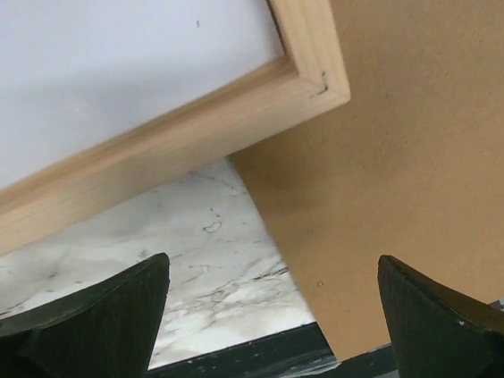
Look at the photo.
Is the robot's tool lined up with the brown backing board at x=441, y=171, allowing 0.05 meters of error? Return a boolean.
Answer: False
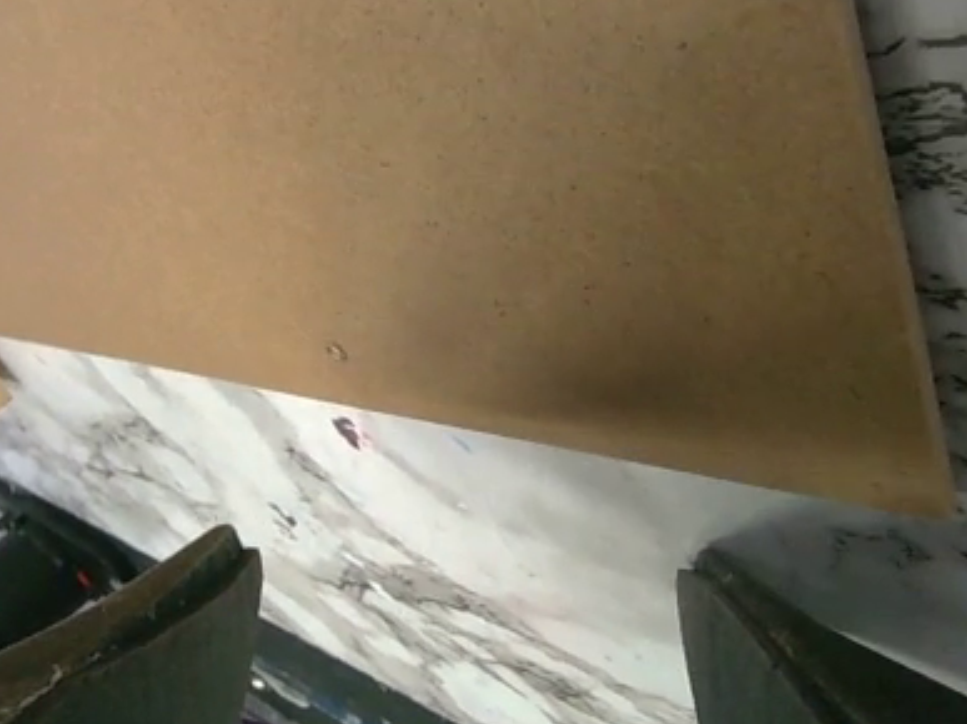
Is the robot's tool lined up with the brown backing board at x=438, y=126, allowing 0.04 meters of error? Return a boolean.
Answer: False
